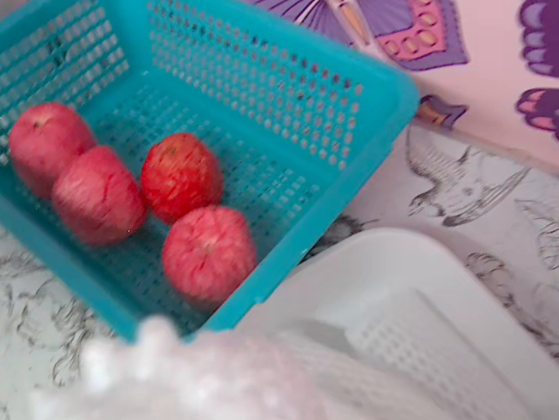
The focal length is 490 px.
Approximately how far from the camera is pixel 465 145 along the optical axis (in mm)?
474

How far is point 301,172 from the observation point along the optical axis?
461 mm

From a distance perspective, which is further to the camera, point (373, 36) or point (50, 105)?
point (373, 36)

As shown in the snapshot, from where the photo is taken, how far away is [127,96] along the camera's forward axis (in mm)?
536

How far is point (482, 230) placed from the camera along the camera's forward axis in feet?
1.372

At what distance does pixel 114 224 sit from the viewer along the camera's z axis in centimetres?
38.6

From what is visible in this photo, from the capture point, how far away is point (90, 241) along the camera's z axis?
396 millimetres

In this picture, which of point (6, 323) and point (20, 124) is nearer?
point (6, 323)

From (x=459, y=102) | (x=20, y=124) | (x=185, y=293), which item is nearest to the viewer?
(x=185, y=293)

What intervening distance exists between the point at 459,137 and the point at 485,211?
87 millimetres

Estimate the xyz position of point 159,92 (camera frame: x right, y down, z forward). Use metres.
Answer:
(-0.130, -0.115, 0.538)

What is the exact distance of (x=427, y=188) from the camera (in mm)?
446

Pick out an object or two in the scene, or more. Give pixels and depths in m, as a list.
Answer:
- white tub (364, 256): 0.346 m

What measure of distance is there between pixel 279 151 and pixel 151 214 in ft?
0.431

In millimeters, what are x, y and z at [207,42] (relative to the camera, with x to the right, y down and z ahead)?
(-69, -144, 475)

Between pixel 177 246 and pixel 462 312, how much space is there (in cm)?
19.7

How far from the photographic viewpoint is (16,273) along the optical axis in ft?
1.359

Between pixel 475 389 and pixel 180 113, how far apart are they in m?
0.368
